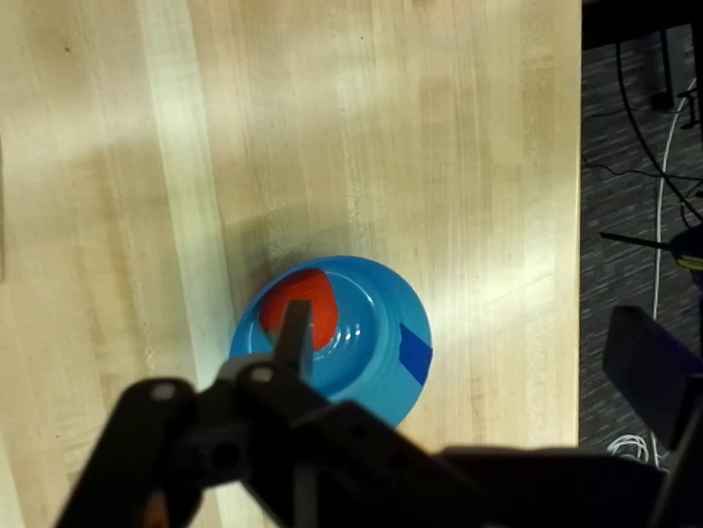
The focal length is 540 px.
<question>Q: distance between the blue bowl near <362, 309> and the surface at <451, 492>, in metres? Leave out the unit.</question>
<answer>0.280</answer>
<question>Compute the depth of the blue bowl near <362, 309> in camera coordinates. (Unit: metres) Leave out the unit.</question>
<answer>0.354</answer>
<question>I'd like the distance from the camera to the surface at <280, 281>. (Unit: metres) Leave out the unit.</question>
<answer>0.305</answer>
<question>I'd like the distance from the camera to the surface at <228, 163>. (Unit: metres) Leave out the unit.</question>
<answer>0.314</answer>
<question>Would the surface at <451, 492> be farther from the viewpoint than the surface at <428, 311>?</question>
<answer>No</answer>
